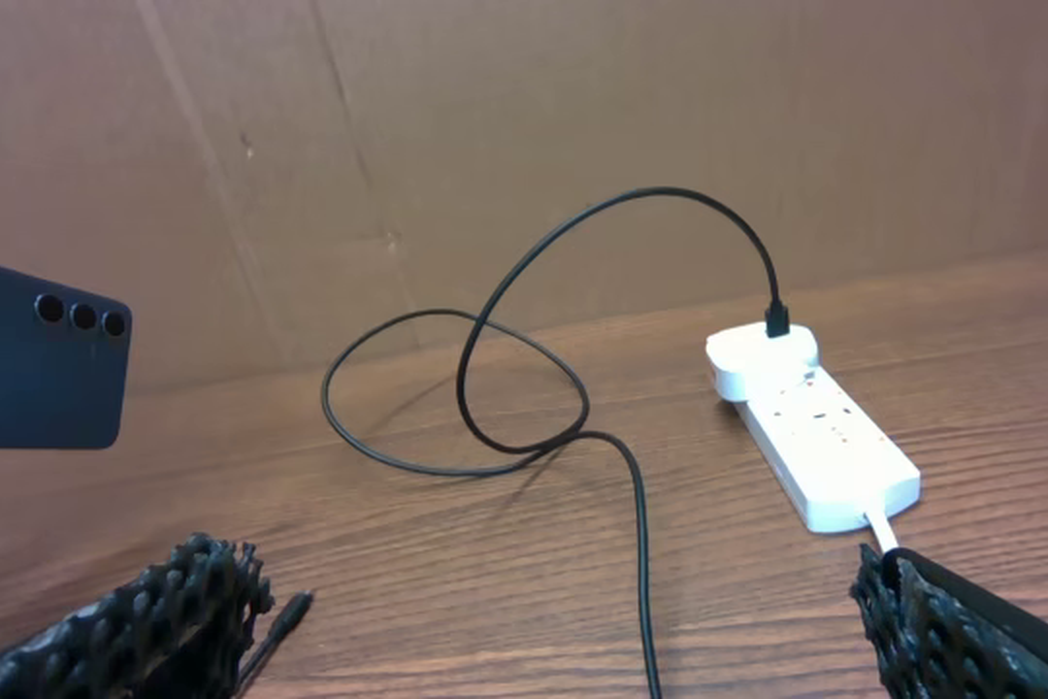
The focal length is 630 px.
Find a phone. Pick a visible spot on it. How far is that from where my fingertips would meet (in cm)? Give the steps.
Where the fingertips would meet: pixel (567, 578), depth ≈ 9.5 cm
Phone: pixel (41, 332), depth ≈ 28.0 cm
Forward = object depth - fingertip depth = 28.0 - 9.5 = 18.5 cm
Right of the fingertips ≈ -23.7 cm
Down from the fingertips ≈ -4.1 cm
Distance = sqrt(forward^2 + right^2 + down^2) = sqrt(18.5^2 + (-23.7)^2 + (-4.1)^2) = 30.3 cm
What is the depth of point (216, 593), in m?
0.083
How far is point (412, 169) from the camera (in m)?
0.570
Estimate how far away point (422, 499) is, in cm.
42.0
